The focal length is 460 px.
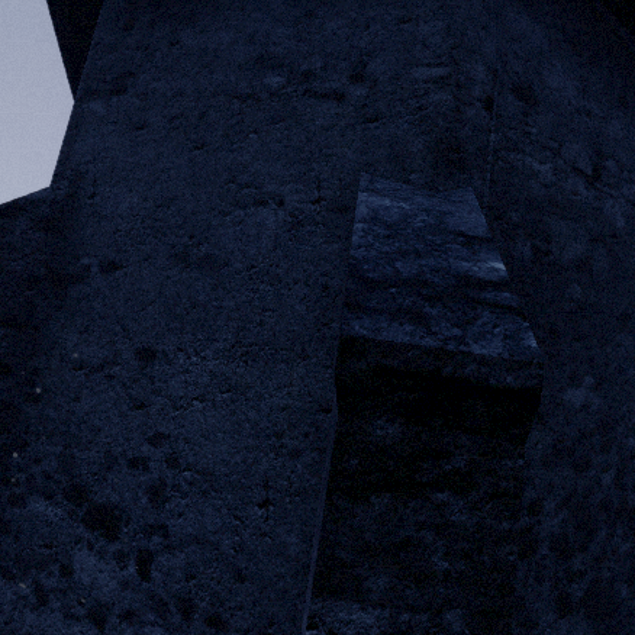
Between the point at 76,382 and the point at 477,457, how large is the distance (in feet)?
8.93

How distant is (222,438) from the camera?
278cm

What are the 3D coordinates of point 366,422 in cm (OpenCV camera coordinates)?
(17, 35, 158)

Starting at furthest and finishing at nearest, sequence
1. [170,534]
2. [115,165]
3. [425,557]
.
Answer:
[115,165], [170,534], [425,557]

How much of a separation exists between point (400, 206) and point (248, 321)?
115 centimetres

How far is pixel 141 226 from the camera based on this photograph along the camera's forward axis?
10.8 feet

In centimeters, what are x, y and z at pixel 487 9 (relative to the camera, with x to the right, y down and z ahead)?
(113, -205, 291)

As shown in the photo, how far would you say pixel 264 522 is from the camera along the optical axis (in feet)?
8.54

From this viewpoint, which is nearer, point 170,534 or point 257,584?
point 257,584

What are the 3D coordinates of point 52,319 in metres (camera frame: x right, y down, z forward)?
(-1.85, 0.00, 3.41)

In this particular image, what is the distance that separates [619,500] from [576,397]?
36.2 inches

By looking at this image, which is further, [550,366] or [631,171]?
[631,171]

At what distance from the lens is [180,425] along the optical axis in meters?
2.89

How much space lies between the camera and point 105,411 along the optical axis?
3.10m

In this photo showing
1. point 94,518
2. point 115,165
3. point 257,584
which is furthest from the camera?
point 115,165

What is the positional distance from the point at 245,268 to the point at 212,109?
49.5 inches

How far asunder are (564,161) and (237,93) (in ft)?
7.94

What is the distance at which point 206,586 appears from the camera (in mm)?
2650

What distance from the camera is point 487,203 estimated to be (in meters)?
2.81

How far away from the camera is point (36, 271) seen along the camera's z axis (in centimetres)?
340

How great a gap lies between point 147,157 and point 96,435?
6.38ft

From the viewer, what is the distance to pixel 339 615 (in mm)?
1473
